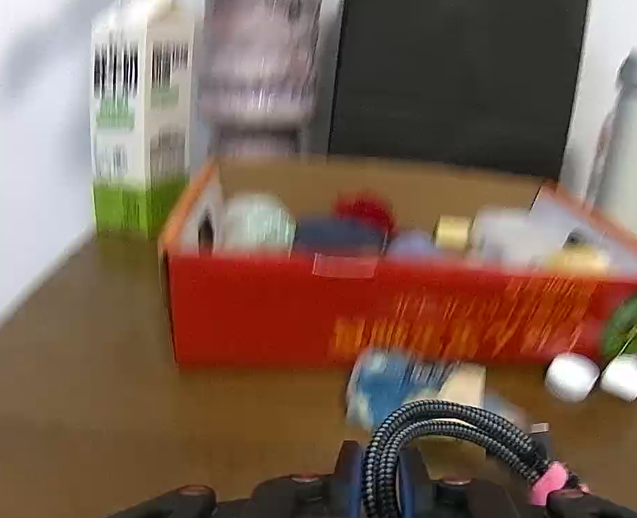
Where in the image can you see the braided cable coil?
[444,454]

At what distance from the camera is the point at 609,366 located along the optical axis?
0.902 feet

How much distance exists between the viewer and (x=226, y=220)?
383 mm

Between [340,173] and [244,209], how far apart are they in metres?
0.117

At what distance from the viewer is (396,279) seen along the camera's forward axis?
255mm

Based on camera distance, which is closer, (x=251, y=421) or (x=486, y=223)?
(x=251, y=421)

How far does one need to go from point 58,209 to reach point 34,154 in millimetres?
88

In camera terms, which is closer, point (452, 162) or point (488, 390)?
point (488, 390)

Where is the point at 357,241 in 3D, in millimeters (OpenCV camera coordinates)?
(28, -13, 375)

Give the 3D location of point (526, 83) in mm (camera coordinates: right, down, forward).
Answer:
(209, -190, 486)

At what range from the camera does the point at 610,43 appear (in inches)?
22.02

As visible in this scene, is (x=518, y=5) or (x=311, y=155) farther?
(x=311, y=155)

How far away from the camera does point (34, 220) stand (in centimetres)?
67.3

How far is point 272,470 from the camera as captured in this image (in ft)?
0.683

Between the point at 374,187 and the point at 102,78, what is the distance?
10.72 inches

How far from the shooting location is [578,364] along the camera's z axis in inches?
10.97

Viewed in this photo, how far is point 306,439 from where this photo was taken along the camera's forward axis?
8.94 inches

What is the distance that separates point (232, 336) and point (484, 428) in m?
0.156
